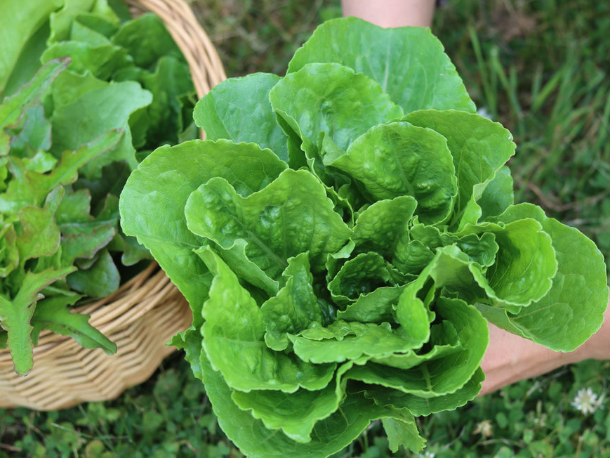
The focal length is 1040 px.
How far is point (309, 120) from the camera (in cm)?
56.7
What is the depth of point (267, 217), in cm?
54.6
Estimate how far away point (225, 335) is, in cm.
52.0
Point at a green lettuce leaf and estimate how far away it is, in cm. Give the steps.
Location: (390, 62)
Endpoints: (312, 35), (472, 102)
Span in pixels = sqrt((472 - 312)^2 + (102 - 35)^2) = 173 px
Physical span ≈ 10.0 cm
Distance = focal length * physical span / span in pixels = 1040 * 10.0 / 173 = 60.1 cm
